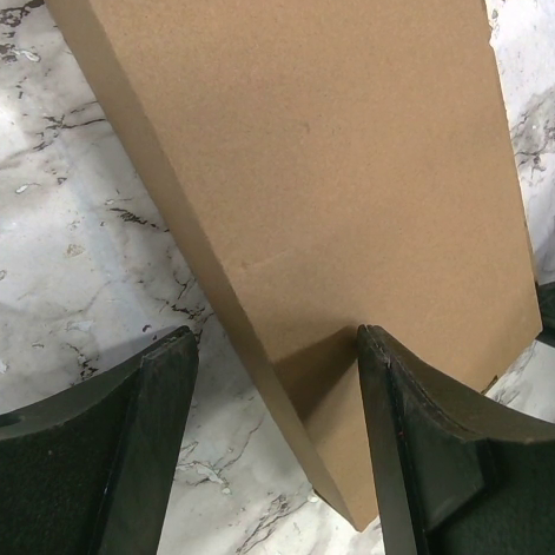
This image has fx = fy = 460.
**How far are the fingers' ends from the box @ x=315, y=139 (mm)? Return JSON.**
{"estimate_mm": 62}

